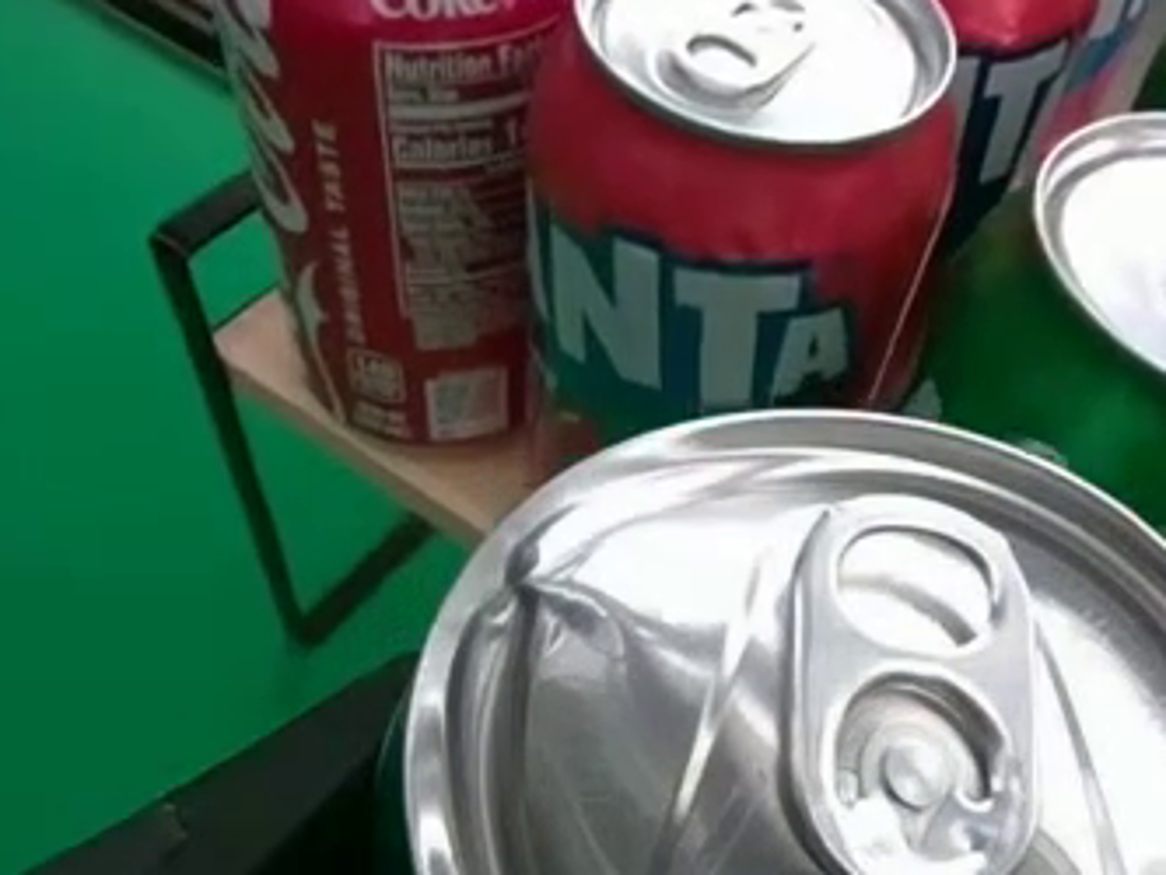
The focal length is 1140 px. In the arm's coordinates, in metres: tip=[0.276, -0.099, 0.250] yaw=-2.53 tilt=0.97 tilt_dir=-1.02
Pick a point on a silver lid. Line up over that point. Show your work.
Silver lid: pixel (877, 845)
Spot straight below the gripper: (823, 710)
Error right in the image: about -0.004 m
Error up in the image: about -0.024 m
Image right, in the arm's axes = (cos(yaw), sin(yaw)) = (cos(-2.53), sin(-2.53)) = (-0.819, -0.574)
Image up, in the arm's axes = (-sin(yaw), cos(yaw)) = (0.574, -0.819)
Move = error right * image right + error up * image up = -0.004 * (-0.819, -0.574) + (-0.024) * (0.574, -0.819) = (-0.011, 0.022) m
Target = tip + move = (0.276, -0.099) + (-0.011, 0.022) = (0.265, -0.077) m
Length of the move = sqrt((-0.011)^2 + 0.022^2) = 0.025 m
Lined up before moving (within 0.02 m)? 0.025 >= 0.02, so no
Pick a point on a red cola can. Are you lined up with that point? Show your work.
Red cola can: pixel (386, 1)
Spot straight below the gripper: (823, 710)
Error right in the image: about -0.060 m
Error up in the image: about 0.110 m
Image right, in the arm's axes = (cos(yaw), sin(yaw)) = (cos(-2.53), sin(-2.53)) = (-0.819, -0.574)
Image up, in the arm's axes = (-sin(yaw), cos(yaw)) = (0.574, -0.819)
Move = error right * image right + error up * image up = -0.060 * (-0.819, -0.574) + 0.110 * (0.574, -0.819) = (0.112, -0.056) m
Target = tip + move = (0.276, -0.099) + (0.112, -0.056) = (0.388, -0.155) m
Length of the move = sqrt(0.112^2 + (-0.056)^2) = 0.125 m
Lined up (within 0.02 m)? 0.125 >= 0.02, so no
